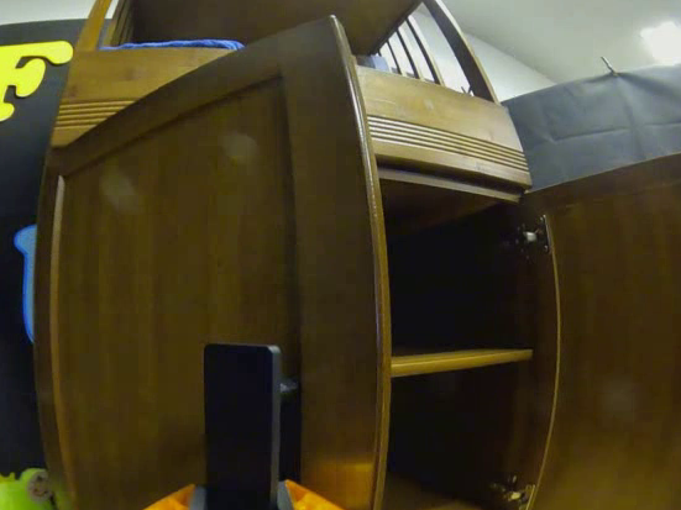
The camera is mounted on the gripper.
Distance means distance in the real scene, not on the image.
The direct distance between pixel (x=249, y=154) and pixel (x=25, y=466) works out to 84.0 centimetres.
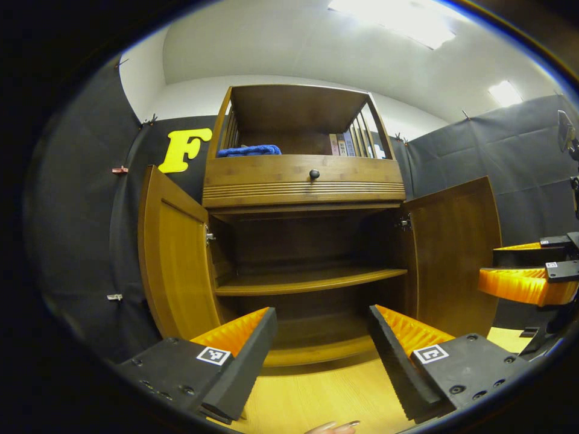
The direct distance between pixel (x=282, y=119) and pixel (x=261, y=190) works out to 59.9 centimetres.
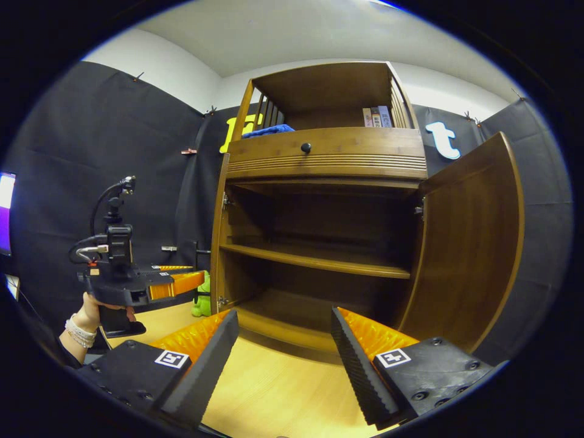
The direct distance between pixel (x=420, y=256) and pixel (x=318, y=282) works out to 58.3 centimetres.
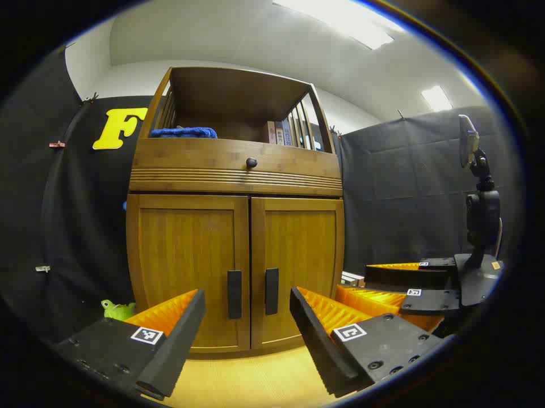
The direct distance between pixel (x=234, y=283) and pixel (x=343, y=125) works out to 186.3 centimetres.
